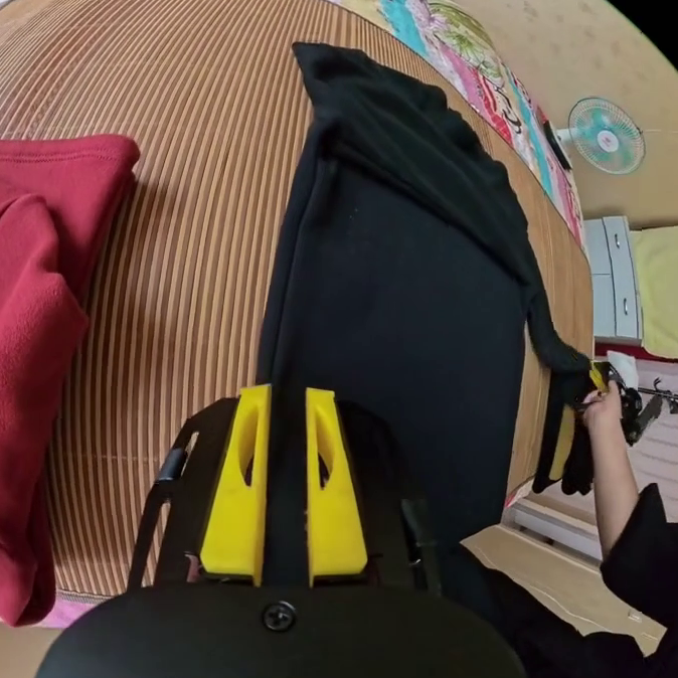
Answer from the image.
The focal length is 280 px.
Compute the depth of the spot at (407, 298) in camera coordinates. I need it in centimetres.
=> 31.7 cm
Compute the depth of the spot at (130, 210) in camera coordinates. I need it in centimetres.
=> 16.9 cm
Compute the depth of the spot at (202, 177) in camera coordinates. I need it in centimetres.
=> 20.1 cm
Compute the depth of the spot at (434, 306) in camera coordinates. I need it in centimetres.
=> 34.2 cm
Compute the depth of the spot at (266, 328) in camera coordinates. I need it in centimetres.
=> 21.7 cm
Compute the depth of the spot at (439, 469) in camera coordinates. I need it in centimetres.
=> 35.4 cm
